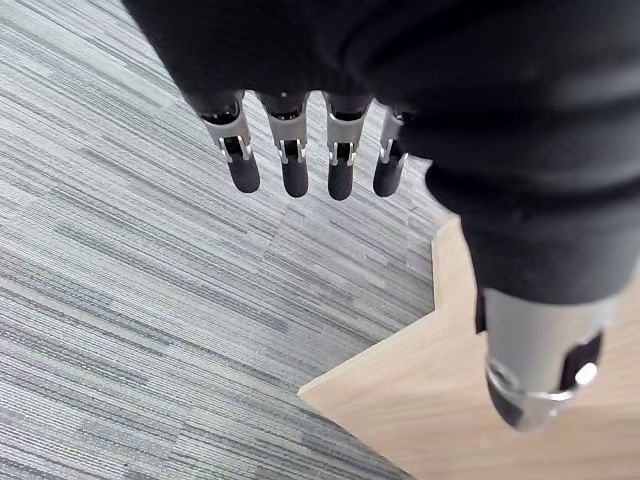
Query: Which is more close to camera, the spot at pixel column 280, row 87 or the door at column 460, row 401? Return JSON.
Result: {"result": "spot at pixel column 280, row 87"}
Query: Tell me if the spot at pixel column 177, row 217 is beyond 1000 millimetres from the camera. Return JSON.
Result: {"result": false}
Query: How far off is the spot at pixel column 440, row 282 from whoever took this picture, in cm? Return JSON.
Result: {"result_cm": 104.3}
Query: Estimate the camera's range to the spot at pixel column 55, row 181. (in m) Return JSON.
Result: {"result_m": 0.682}
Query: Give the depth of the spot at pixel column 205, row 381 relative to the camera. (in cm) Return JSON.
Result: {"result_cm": 59.9}
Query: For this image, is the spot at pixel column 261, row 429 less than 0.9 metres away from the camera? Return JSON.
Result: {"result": true}
